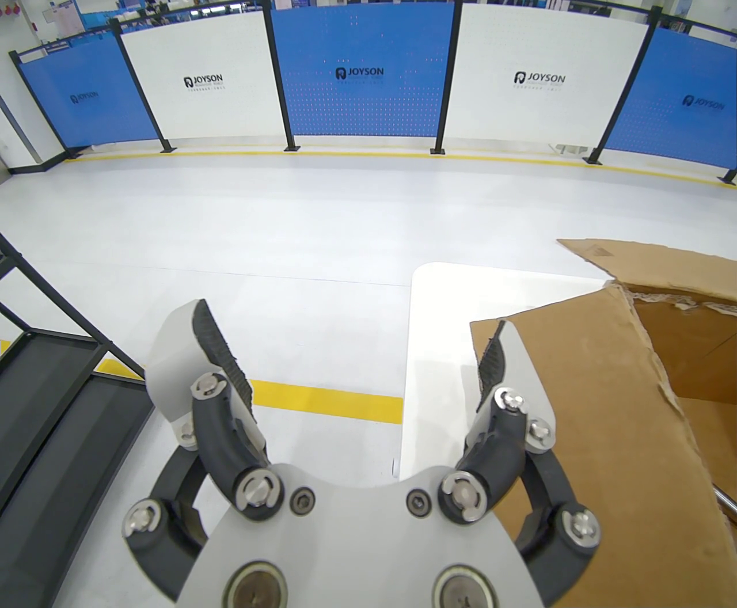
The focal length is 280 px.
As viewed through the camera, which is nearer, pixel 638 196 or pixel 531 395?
pixel 531 395

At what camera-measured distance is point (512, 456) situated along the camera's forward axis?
72 mm

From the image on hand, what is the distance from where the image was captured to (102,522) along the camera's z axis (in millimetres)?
770

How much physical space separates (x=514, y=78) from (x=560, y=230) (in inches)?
56.58

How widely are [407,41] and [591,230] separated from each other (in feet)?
6.57

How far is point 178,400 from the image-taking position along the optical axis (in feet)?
0.26

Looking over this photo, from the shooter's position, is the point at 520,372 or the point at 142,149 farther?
the point at 142,149

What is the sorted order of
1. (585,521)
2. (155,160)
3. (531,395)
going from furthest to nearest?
(155,160), (531,395), (585,521)

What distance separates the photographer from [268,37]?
215.1cm

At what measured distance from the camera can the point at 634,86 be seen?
6.635ft

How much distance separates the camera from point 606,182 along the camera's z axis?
2.24 meters

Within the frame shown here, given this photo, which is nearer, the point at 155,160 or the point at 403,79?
the point at 403,79

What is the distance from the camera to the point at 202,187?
7.368ft

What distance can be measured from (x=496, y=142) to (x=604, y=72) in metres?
0.95

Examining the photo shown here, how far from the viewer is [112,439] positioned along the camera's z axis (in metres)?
0.88

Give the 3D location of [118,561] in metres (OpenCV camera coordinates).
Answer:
(-0.694, 0.728, 0.710)

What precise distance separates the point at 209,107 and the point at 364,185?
185.9cm

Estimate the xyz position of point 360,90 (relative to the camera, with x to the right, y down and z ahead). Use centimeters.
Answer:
(2.7, -194.5, 235.7)

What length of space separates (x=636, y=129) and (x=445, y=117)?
1744 mm

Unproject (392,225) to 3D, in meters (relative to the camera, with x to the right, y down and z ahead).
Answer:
(0.234, -0.559, 1.819)

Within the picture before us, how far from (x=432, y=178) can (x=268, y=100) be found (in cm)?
171.6

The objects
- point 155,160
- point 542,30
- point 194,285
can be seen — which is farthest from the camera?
point 155,160

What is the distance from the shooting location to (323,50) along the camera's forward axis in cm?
218.1
